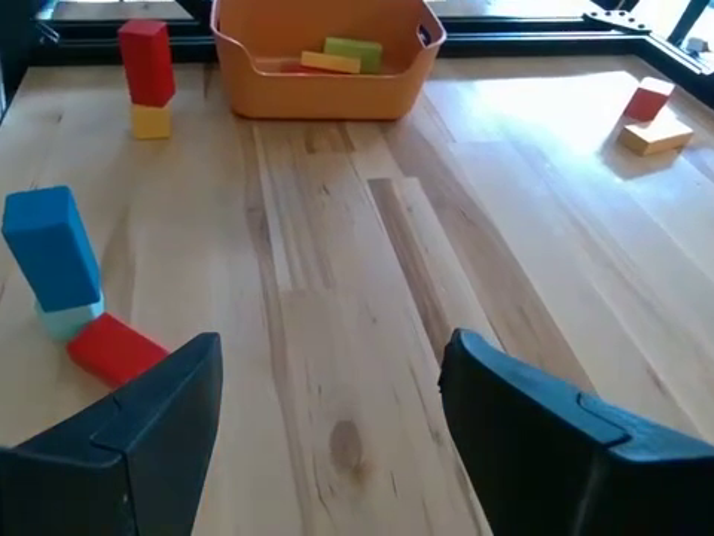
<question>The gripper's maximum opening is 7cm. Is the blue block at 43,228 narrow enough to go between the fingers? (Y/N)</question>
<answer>Y</answer>
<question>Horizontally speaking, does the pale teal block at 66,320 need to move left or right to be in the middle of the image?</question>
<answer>right</answer>
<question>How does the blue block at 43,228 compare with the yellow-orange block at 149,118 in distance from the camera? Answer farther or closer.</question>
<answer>closer</answer>
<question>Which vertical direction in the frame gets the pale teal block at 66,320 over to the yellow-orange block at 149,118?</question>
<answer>up</answer>
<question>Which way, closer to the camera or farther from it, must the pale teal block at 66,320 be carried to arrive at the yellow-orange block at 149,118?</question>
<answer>farther</answer>
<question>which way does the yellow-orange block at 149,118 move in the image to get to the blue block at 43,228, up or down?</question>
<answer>down</answer>
